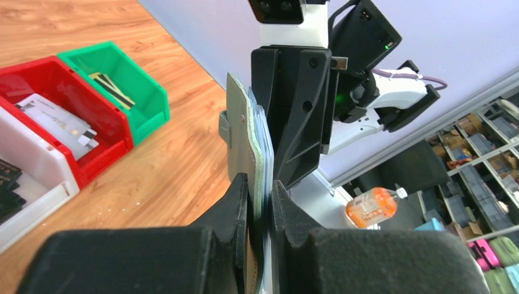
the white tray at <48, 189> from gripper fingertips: 0.376 meters.
